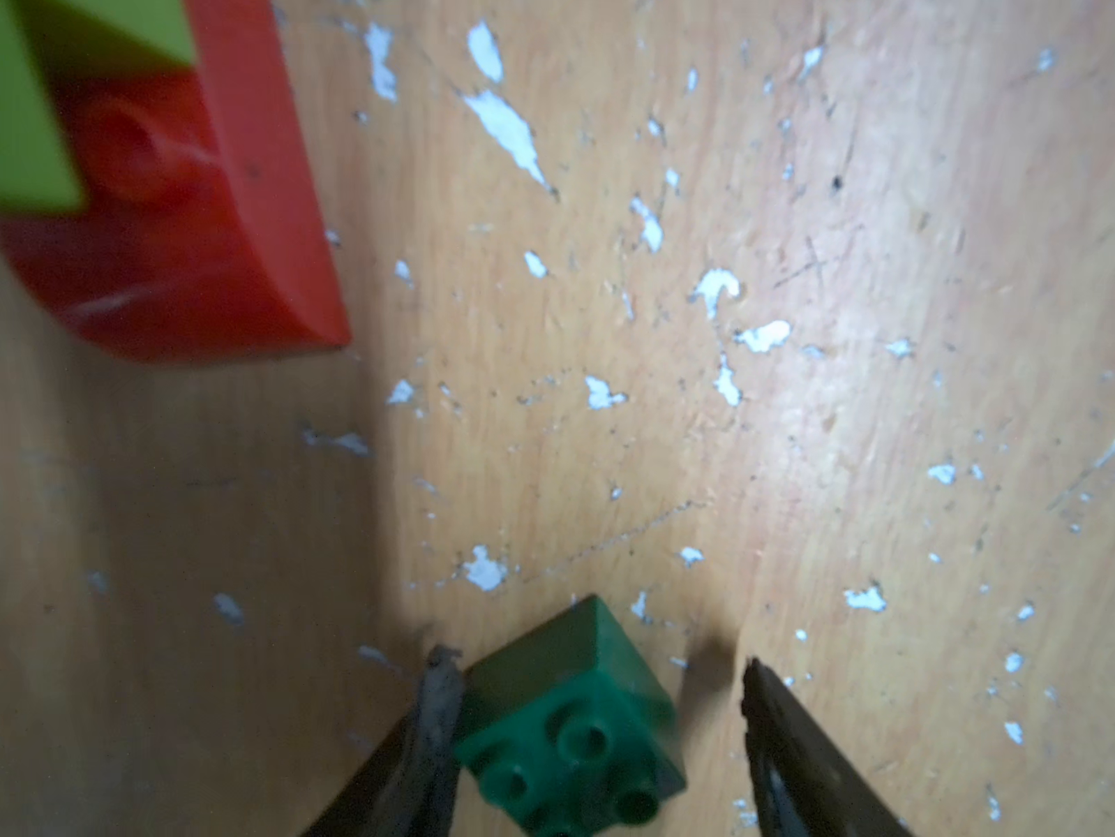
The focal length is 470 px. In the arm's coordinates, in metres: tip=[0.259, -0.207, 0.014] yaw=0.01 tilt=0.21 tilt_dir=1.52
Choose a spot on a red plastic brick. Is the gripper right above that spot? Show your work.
Red plastic brick: at (200, 238)
Spot straight below the gripper: (595, 689)
Offset right in the image ≈ -0.046 m
Offset up in the image ≈ 0.079 m
Image right, in the arm's axes = (cos(yaw), sin(yaw)) = (cos(0.01), sin(0.01)) = (1.000, 0.010)
Image up, in the arm's axes = (-sin(yaw), cos(yaw)) = (-0.010, 1.000)
Move = offset right * image right + offset up * image up = -0.046 * (1.000, 0.010) + 0.079 * (-0.010, 1.000) = (-0.047, 0.079) m
Target = tip + move = (0.259, -0.207) + (-0.047, 0.079) = (0.212, -0.128) m
Distance to move = sqrt((-0.047)^2 + 0.079^2) = 0.092 m
Lined up (within 0.02 m)? 0.092 >= 0.02, so no
